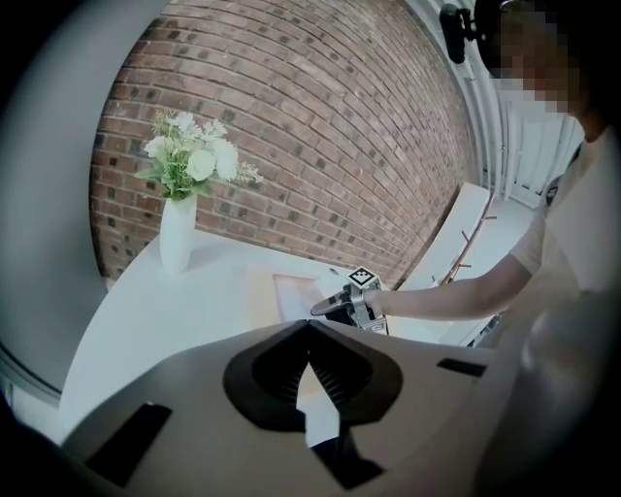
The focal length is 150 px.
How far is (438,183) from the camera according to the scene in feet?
2.85

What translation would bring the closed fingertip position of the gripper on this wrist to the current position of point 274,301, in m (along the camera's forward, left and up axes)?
(0.184, 0.079, -0.059)

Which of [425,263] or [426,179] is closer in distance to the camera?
[426,179]

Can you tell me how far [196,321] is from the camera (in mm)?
221

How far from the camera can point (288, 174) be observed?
1.666ft

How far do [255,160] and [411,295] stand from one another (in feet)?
1.98

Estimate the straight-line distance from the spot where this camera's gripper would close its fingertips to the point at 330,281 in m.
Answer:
0.53

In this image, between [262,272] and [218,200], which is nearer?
[262,272]

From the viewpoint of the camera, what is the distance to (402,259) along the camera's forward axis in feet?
3.85

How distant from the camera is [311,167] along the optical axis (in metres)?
0.52

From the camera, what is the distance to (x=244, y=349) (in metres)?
0.06

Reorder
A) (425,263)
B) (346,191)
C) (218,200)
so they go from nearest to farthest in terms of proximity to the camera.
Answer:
(218,200) < (346,191) < (425,263)

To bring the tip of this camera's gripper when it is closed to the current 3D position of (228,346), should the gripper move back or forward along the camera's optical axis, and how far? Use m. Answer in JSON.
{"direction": "back", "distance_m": 0.045}

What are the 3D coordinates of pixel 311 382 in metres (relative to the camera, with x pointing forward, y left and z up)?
(0.200, -0.007, -0.233)

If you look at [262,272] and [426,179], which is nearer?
[262,272]

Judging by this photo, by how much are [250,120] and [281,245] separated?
1.623 ft

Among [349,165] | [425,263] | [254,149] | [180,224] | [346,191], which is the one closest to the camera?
[180,224]

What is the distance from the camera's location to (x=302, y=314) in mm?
376

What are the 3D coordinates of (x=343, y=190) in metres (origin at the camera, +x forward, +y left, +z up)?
(0.627, -0.163, 0.261)

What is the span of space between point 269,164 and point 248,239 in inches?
11.85

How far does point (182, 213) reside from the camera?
9.08 inches

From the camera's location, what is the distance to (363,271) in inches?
14.96

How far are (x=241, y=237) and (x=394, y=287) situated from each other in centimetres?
153.6

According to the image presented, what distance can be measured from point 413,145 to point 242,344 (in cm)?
105.9

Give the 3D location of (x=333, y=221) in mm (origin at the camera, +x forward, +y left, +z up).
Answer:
(693, -123, 128)

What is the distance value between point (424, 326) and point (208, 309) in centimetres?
117.0

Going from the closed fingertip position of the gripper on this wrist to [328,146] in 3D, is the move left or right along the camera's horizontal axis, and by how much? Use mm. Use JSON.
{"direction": "right", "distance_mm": 72}
